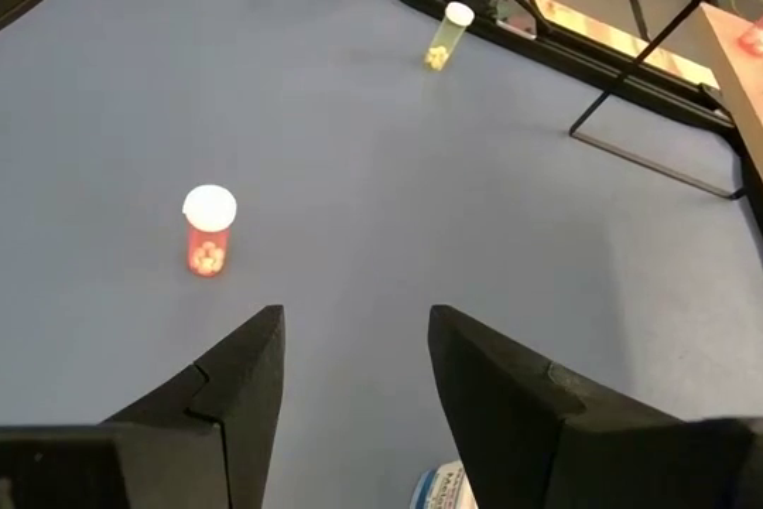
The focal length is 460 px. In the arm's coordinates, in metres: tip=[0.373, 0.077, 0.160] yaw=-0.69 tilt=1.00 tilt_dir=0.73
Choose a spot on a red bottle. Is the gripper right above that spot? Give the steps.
Red bottle: pixel (208, 232)
Spot straight below the gripper: (269, 468)
Offset right in the image ≈ -0.048 m
Offset up in the image ≈ 0.103 m
Image right, in the arm's axes = (cos(yaw), sin(yaw)) = (cos(-0.69), sin(-0.69)) = (0.771, -0.637)
Image up, in the arm's axes = (-sin(yaw), cos(yaw)) = (0.637, 0.771)
Move = offset right · image right + offset up · image up = -0.048 · (0.771, -0.637) + 0.103 · (0.637, 0.771) = (0.029, 0.110) m
New position = tip + move = (0.373, 0.077) + (0.029, 0.110) = (0.402, 0.187) m
Length of the move = √(0.029² + 0.110²) = 0.114 m
Lined up (within 0.02 m)? 0.114 ≥ 0.02, so no
